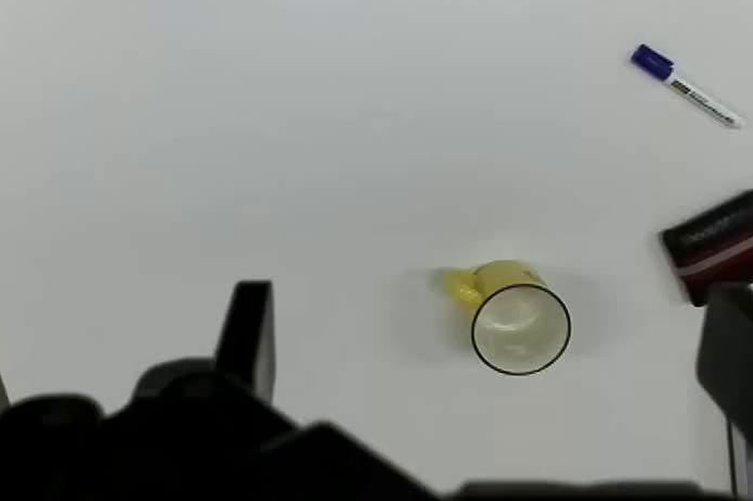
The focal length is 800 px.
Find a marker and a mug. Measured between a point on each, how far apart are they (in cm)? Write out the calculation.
Marker: pixel (650, 60), depth ≈ 76.5 cm
Mug: pixel (519, 315), depth ≈ 83.9 cm
Difference across the image ≈ 27.7 cm
Depth difference = 83.9 − 76.5 = 7.4 cm
Straight-line distance = √(difference across the image² + depth difference²) = √(27.7² + 7.4²) = 28.7 cm
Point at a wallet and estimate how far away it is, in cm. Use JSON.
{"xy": [727, 248], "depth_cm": 80.8}
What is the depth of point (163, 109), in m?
0.790
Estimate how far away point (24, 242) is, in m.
0.832
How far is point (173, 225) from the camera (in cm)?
82.6
